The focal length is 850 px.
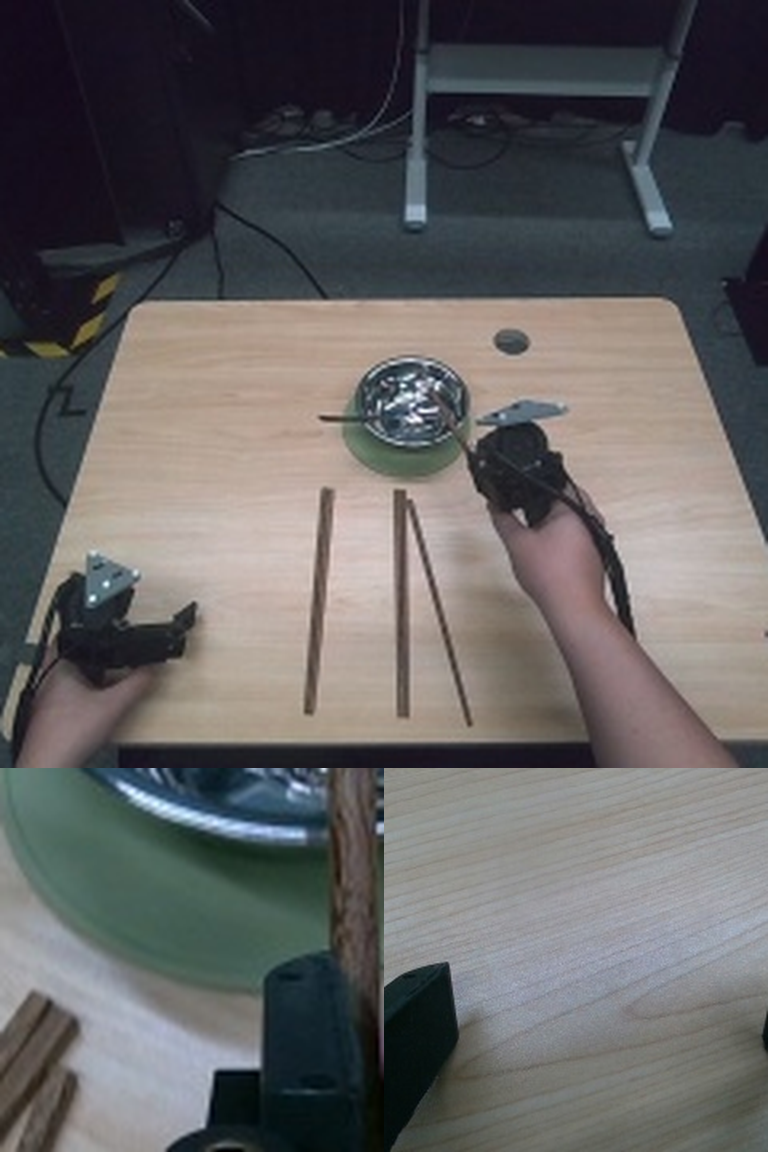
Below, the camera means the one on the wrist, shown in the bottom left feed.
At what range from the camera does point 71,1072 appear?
8.13 inches

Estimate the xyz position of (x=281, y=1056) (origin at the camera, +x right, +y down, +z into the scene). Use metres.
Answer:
(0.009, 0.009, 0.081)

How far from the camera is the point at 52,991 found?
21.8cm

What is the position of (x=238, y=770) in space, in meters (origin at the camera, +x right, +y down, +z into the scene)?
(0.013, -0.052, 0.234)

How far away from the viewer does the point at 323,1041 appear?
8.3 centimetres

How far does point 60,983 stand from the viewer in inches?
8.62

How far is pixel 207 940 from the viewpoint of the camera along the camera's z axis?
21.6 centimetres

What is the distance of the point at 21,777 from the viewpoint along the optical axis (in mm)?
249

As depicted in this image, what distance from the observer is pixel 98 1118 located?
0.200m

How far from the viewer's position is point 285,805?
0.228 meters

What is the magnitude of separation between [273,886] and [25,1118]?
0.279ft

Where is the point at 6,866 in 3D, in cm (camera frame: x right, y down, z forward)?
(-5.0, -2.5, 23.8)

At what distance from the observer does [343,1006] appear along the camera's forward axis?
0.296ft

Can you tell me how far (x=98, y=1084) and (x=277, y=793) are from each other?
9.1cm
